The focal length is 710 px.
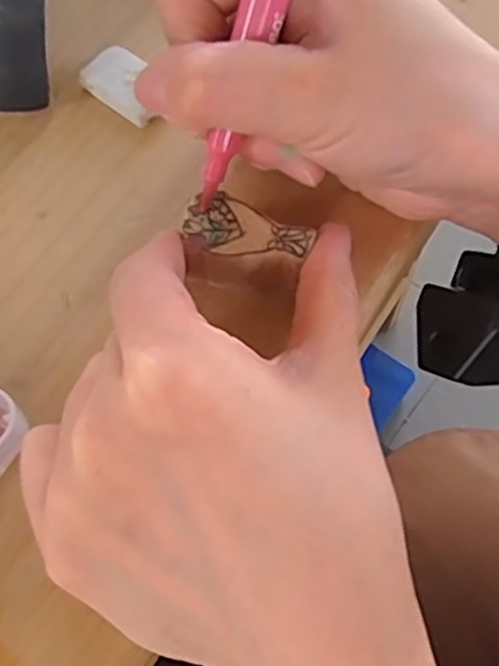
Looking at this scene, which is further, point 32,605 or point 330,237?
point 330,237

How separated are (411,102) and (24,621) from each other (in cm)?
16.6

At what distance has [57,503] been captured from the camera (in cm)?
16.1

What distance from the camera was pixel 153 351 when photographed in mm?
151

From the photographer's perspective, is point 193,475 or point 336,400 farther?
point 336,400

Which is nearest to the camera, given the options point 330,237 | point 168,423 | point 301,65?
point 168,423

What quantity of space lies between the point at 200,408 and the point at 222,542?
0.099 ft

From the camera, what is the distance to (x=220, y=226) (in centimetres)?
20.9

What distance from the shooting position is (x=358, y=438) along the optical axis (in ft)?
0.56

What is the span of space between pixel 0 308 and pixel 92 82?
8.9cm

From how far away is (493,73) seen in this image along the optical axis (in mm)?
183

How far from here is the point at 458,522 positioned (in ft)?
1.09

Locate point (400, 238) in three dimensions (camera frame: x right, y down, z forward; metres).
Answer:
(0.047, -0.030, 0.226)

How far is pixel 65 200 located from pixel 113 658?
14.4 centimetres

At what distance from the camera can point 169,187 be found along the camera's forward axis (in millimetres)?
235

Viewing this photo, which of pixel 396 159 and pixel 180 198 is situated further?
pixel 180 198

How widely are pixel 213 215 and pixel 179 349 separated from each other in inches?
2.76

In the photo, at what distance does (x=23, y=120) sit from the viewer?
0.25 meters

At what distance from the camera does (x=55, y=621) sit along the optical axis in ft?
0.60

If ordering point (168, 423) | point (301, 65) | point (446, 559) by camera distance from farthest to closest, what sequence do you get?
point (446, 559) > point (301, 65) > point (168, 423)

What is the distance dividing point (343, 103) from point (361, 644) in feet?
0.41

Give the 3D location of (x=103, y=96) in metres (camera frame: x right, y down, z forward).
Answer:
(-0.052, -0.084, 0.252)

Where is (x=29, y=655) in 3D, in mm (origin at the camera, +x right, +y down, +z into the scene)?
(-57, 83, 179)
